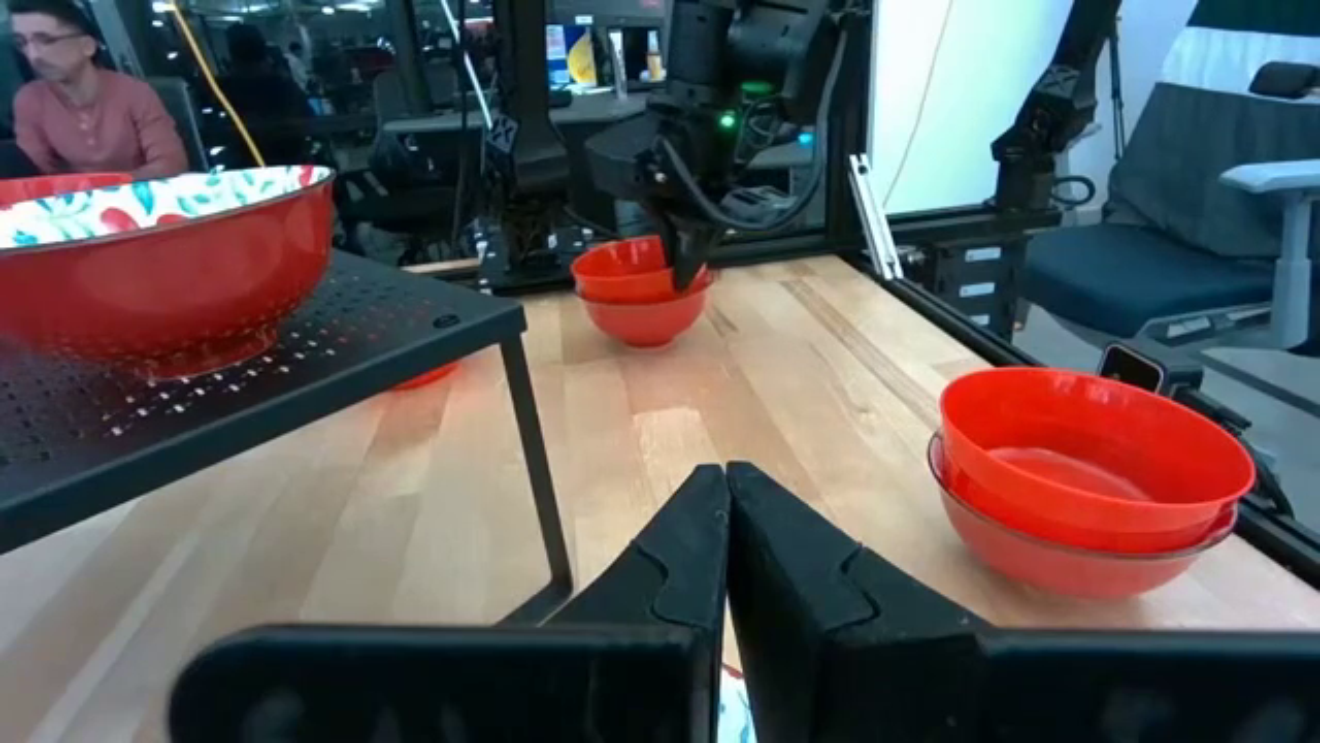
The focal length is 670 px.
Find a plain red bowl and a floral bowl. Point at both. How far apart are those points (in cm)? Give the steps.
Plain red bowl: at (1087, 457), depth ≈ 33.5 cm
Floral bowl: at (157, 269), depth ≈ 18.9 cm
Gap in the image plane ≈ 36.6 cm
Depth gap = 33.5 - 18.9 = 14.6 cm
Straight-line distance = sqrt(gap in the image plane^2 + depth gap^2) = sqrt(36.6^2 + 14.6^2) = 39.4 cm
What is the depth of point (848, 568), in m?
0.069
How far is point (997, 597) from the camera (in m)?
0.305
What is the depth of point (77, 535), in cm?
40.2
